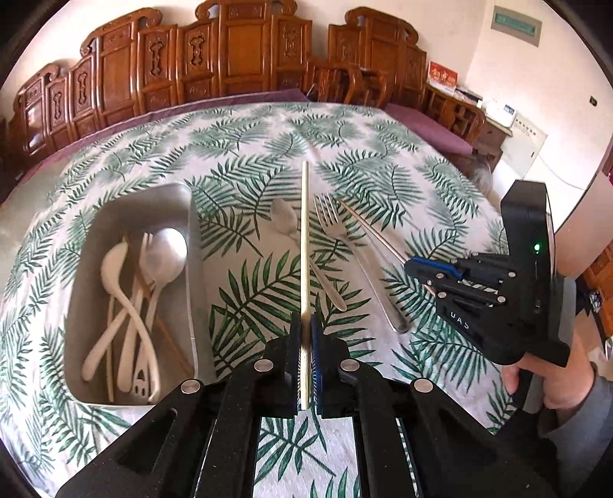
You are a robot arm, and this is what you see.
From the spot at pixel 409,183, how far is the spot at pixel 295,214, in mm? 217 mm
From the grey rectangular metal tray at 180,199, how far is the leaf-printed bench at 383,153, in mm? 371 mm
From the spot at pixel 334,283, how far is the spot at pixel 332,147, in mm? 284 mm
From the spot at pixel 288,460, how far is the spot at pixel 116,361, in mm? 164 mm
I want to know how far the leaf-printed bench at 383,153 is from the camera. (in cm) 40.8 cm
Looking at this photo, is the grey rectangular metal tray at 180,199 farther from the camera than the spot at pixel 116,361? Yes
